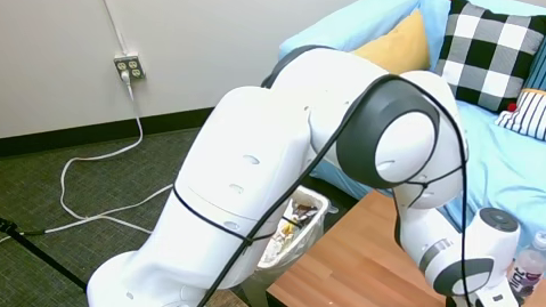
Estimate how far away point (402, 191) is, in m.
0.59
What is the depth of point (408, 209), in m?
0.74
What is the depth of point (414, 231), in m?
0.78
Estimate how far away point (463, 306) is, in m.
0.89
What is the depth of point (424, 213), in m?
0.78
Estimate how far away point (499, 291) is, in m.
0.80
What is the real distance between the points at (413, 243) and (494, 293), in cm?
17.8
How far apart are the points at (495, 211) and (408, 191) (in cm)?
24.9
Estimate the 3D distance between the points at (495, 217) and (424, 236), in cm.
11.9
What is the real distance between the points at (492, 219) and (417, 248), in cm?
13.1
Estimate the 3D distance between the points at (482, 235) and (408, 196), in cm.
20.5
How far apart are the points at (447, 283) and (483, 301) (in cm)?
11.9
